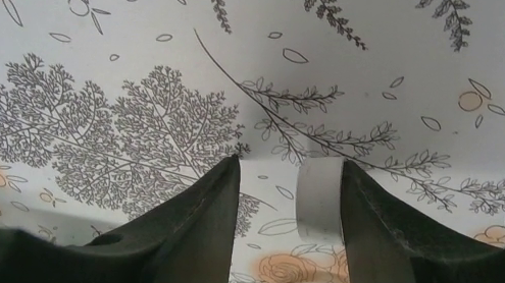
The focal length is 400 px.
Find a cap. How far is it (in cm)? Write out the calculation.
Pixel: (319, 199)
Endpoints: (319, 158), (319, 241)
Apparent size = 241 - 158 = 83 px
Real size ~ 2.9 cm
Depth = focal length * real size / apparent size = 400 * 2.9 / 83 = 14.0 cm
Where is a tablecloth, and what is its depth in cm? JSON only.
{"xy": [423, 99], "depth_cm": 13.2}
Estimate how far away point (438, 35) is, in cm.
12.0
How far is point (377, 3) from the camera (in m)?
0.117
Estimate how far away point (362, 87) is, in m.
0.132
